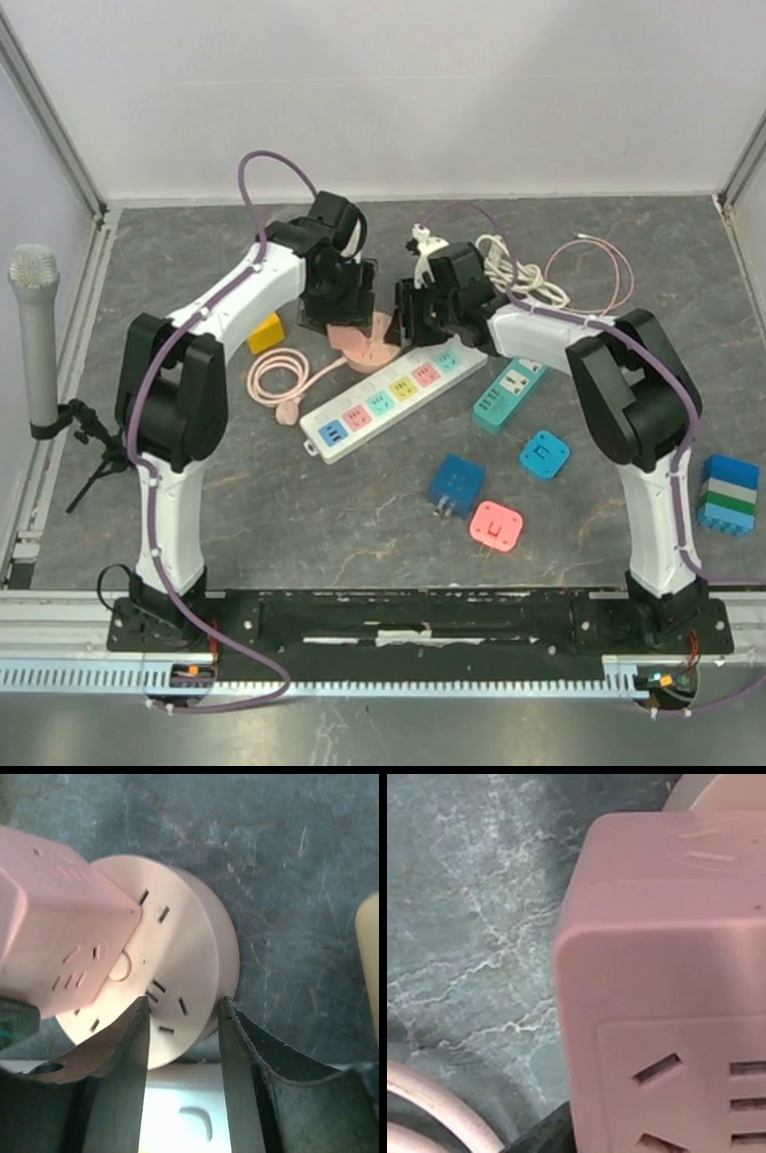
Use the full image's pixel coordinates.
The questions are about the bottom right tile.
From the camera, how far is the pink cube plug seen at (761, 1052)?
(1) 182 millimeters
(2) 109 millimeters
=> (2) 109 millimeters
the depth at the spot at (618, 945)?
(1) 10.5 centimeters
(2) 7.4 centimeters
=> (1) 10.5 centimeters
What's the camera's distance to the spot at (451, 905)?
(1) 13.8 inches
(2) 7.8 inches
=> (2) 7.8 inches
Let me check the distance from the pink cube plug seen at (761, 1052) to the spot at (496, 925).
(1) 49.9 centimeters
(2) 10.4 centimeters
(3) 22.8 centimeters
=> (2) 10.4 centimeters
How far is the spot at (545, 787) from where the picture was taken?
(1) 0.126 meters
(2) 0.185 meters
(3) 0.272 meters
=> (2) 0.185 meters
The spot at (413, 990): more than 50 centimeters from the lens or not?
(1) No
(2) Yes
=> (1) No
